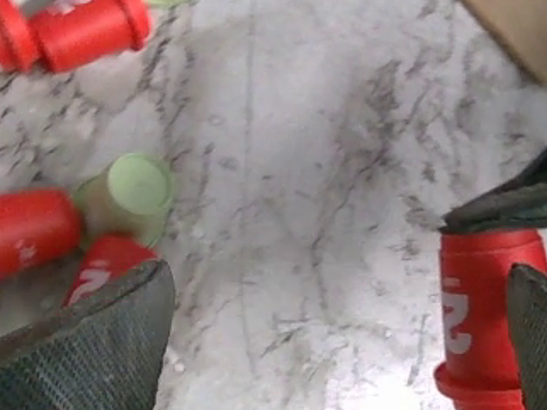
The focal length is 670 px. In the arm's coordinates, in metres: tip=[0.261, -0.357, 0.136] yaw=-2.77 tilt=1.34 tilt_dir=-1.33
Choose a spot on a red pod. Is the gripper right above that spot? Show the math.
Red pod: pixel (478, 373)
Where the gripper would land: (167, 370)
Offset right in the image ~ 0.042 m
Offset up in the image ~ -0.019 m
Image right, in the arm's axes = (cos(yaw), sin(yaw)) = (cos(-2.77), sin(-2.77)) = (-0.932, -0.363)
Image up, in the arm's axes = (-sin(yaw), cos(yaw)) = (0.363, -0.932)
Move = offset right * image right + offset up * image up = 0.042 * (-0.932, -0.363) + (-0.019) * (0.363, -0.932) = (-0.046, 0.002) m
New position = tip + move = (0.261, -0.357) + (-0.046, 0.002) = (0.215, -0.355) m
Distance to move = sqrt((-0.046)**2 + 0.002**2) = 0.046 m
Lined up (within 0.02 m)? 0.046 >= 0.02, so no
